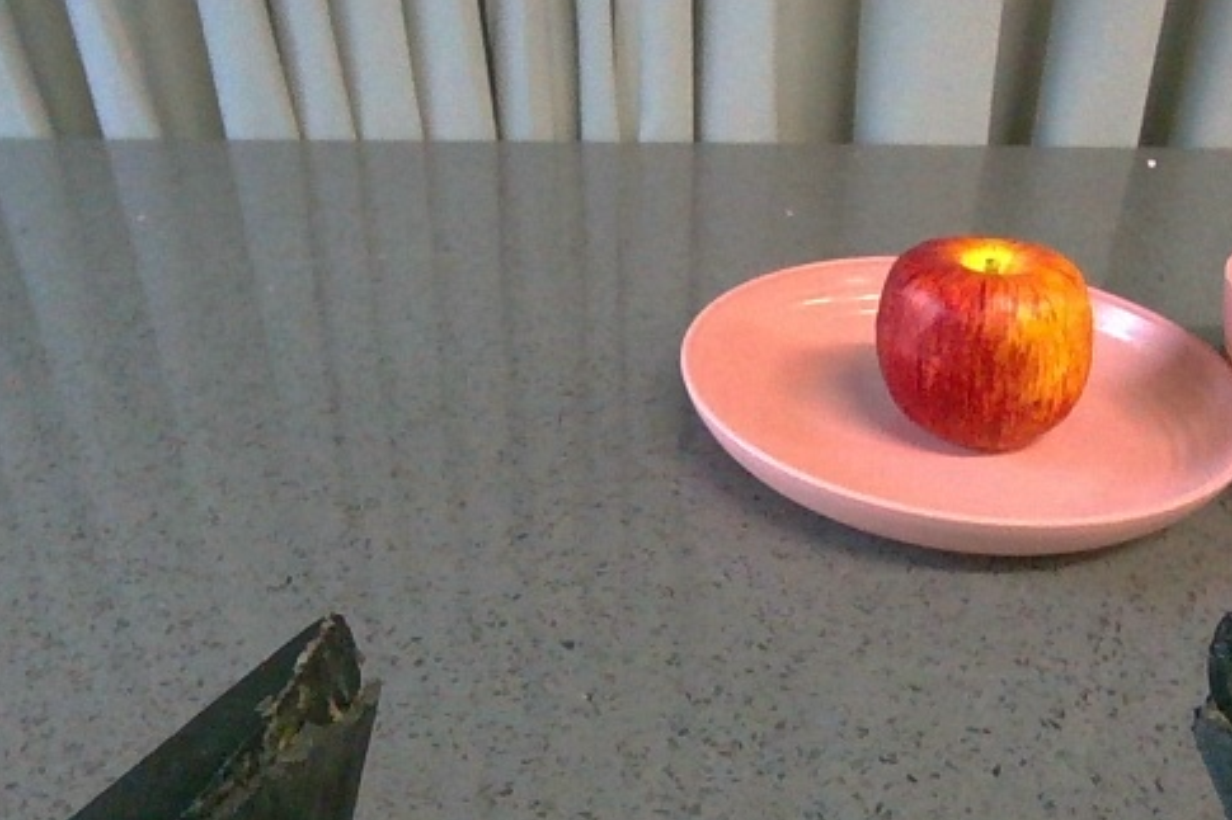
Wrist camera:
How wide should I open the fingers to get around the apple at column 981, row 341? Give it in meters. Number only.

0.067

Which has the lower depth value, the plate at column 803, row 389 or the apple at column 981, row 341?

apple

